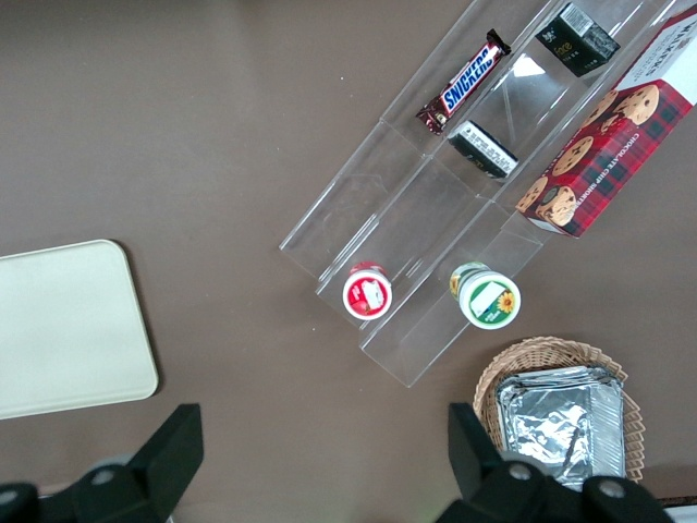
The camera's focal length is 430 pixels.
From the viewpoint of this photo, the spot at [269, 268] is 0.639 m away.
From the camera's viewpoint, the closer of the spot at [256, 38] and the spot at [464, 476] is the spot at [464, 476].
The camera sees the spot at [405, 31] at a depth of 0.571 m.
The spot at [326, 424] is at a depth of 0.679 m.
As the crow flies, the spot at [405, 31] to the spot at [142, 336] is 0.583 m.
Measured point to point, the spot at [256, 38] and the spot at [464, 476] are 0.603 m apart.
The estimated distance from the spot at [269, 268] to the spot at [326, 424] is 0.262 m.
